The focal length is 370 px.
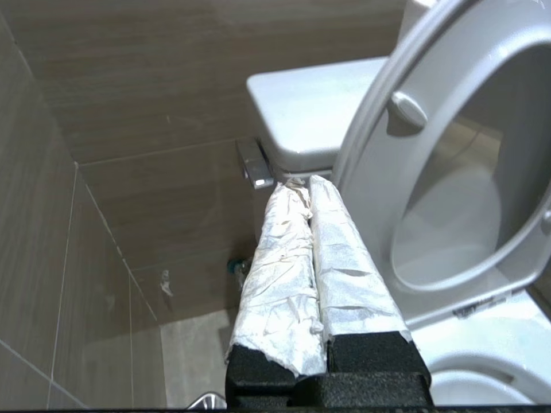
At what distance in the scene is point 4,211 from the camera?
1.168 feet

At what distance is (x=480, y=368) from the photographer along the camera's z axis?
53.4 cm

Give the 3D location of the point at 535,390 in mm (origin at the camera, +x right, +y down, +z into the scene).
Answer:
(357, 254, 511)

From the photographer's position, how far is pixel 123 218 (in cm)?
71.0

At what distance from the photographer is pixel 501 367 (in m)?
0.530

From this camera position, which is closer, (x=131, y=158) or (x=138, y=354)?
(x=131, y=158)

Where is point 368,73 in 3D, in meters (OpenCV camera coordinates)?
(0.128, -0.183, 0.516)

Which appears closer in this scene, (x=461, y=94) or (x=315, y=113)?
(x=461, y=94)

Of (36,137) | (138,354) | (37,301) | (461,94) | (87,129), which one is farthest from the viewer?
(138,354)

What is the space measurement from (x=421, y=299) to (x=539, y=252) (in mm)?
183

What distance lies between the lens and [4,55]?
1.393 feet

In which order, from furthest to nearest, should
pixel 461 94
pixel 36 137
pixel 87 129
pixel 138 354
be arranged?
pixel 138 354
pixel 87 129
pixel 36 137
pixel 461 94

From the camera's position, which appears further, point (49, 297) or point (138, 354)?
point (138, 354)

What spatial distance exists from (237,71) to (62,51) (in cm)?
24.4

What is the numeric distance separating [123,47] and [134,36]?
0.069 feet

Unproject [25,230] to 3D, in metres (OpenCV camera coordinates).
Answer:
(-0.268, 0.026, 0.392)

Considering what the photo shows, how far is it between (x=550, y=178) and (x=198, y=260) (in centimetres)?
67.4

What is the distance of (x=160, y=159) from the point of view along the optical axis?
0.647 m

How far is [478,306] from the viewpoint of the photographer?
0.580 metres

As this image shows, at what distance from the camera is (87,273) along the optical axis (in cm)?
56.4

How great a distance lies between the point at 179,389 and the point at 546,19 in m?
0.989

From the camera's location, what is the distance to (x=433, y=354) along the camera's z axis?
533 millimetres

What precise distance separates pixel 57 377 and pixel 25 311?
9.1cm
